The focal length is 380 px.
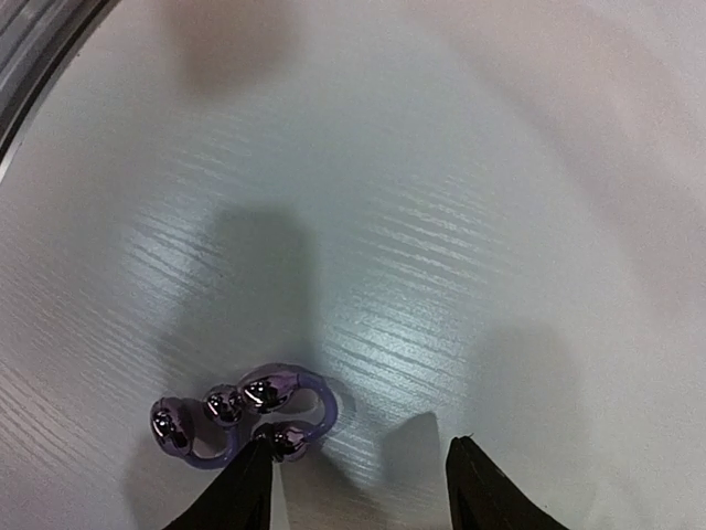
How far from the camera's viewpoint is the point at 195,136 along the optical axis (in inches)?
4.69

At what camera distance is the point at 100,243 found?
110 mm

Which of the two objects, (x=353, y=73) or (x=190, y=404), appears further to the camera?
(x=353, y=73)

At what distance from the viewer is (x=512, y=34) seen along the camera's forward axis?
139 mm

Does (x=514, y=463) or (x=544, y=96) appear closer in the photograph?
(x=514, y=463)

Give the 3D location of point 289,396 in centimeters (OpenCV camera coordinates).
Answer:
(-1.9, 3.9, 10.5)

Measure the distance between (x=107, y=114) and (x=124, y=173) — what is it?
0.101 feet

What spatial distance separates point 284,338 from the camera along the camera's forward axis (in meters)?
0.111

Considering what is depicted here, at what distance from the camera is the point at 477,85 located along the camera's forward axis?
0.432ft

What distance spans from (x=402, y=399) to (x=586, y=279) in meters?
0.081

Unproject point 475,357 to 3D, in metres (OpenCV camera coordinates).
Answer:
(0.039, 0.030, 0.115)

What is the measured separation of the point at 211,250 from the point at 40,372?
84 millimetres

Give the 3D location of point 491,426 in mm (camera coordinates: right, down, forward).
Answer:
(45, 54, 111)

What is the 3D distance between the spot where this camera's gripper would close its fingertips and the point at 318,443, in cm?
1.8

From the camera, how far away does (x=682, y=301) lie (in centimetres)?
12.6

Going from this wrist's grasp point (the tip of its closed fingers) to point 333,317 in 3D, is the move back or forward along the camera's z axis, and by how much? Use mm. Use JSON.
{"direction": "forward", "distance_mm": 20}

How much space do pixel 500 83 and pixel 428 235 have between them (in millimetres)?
74

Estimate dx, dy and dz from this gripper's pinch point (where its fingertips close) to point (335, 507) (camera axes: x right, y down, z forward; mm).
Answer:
(-7, 25, 10)

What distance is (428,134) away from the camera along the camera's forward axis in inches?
4.96

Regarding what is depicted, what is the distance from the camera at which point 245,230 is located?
115mm

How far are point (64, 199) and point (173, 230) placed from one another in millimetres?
52

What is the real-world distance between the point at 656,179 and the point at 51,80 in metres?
0.286

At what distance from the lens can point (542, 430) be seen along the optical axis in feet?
0.368

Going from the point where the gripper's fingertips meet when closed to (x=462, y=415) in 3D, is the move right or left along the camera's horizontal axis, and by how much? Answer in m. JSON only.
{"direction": "right", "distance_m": 0.034}

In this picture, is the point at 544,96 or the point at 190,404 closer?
the point at 190,404
